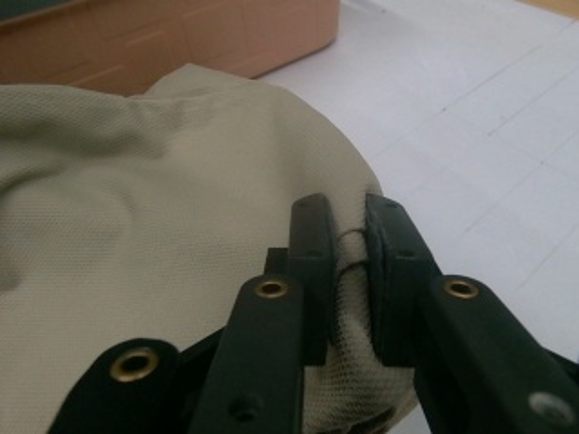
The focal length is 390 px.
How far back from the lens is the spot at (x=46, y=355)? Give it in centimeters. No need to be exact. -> Estimated at 14 centimeters.
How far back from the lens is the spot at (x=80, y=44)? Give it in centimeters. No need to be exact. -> Estimated at 18 centimeters.
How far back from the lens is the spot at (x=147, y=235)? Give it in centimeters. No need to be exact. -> Estimated at 17 centimeters.
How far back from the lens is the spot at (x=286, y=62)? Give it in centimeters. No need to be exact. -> Estimated at 26 centimeters.
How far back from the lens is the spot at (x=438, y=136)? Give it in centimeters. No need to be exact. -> Estimated at 21 centimeters.
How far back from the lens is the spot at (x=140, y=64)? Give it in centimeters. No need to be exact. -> Estimated at 20 centimeters.
